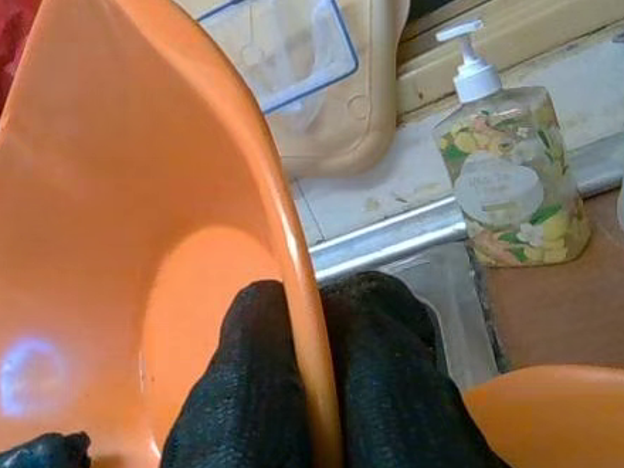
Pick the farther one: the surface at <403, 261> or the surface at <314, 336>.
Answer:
That's the surface at <403, 261>.
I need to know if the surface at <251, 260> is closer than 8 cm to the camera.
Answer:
No.
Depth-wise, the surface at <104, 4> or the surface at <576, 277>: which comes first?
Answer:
The surface at <104, 4>, by the look of it.
